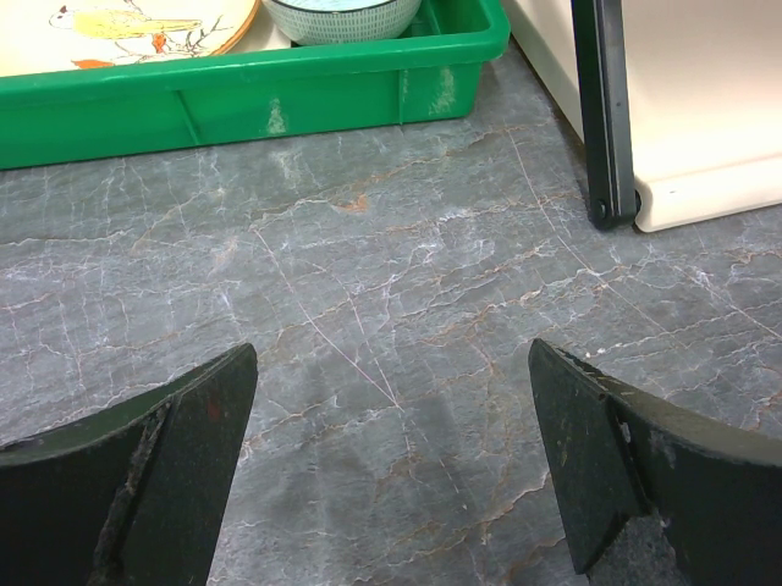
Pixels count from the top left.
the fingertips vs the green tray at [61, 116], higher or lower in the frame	lower
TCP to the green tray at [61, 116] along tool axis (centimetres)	15.9
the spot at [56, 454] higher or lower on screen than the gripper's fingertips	lower
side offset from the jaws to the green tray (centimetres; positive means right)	-18.1
